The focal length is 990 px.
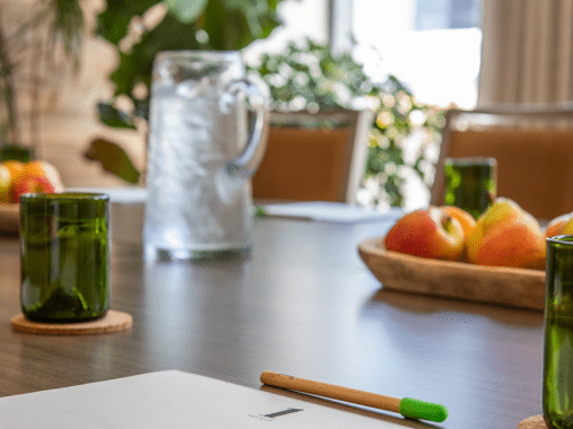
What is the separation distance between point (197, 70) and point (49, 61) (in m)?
2.82

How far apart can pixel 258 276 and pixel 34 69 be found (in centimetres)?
297

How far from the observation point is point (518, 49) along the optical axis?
144 inches

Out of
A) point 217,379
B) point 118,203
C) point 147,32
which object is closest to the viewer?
point 217,379

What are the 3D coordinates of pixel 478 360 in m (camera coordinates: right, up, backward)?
(0.14, -0.11, -0.72)

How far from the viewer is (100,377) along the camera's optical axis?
0.65m

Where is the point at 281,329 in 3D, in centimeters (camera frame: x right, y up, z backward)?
(0, -10, -84)

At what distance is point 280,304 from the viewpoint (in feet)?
3.15

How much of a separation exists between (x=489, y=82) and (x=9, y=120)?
71.0 inches

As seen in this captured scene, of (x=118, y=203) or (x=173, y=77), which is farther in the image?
(x=118, y=203)

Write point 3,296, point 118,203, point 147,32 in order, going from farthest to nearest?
1. point 147,32
2. point 118,203
3. point 3,296

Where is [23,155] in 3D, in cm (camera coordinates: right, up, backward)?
(-52, 12, -195)

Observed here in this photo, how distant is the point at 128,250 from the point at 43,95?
2.72 meters

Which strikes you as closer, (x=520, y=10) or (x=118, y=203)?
(x=118, y=203)

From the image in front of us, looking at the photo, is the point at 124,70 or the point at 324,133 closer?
the point at 324,133

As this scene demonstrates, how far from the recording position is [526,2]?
363cm

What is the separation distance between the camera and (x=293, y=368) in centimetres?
69

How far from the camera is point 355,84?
3.85 meters

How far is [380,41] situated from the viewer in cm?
450

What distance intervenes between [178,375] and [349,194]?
5.52 ft

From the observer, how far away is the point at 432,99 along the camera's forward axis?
4232mm

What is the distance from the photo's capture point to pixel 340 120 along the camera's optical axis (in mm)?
2388

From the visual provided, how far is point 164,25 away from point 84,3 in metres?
0.91
